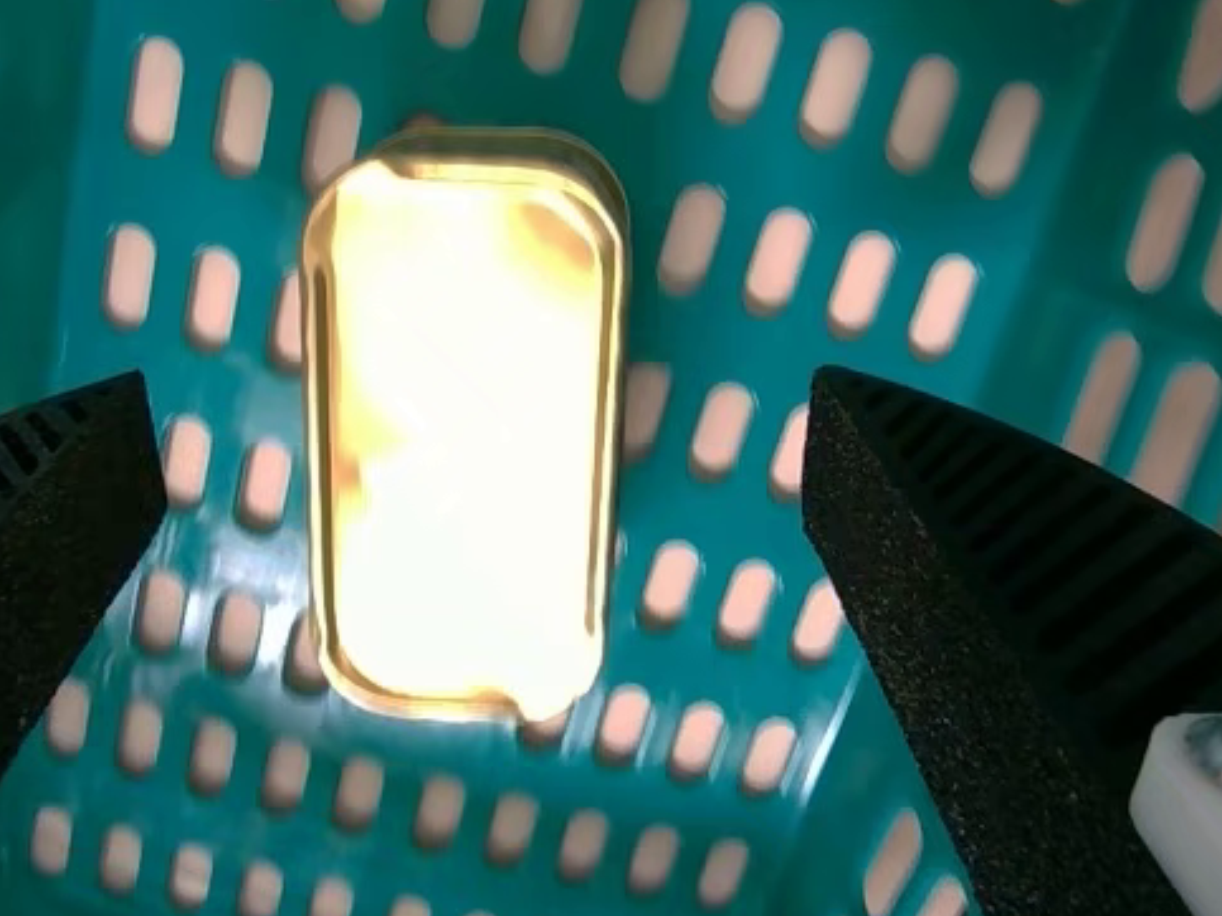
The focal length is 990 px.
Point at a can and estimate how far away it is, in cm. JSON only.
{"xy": [464, 426], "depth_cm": 15.6}
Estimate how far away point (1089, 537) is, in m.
0.09
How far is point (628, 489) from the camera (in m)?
0.21
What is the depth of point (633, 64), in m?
0.19
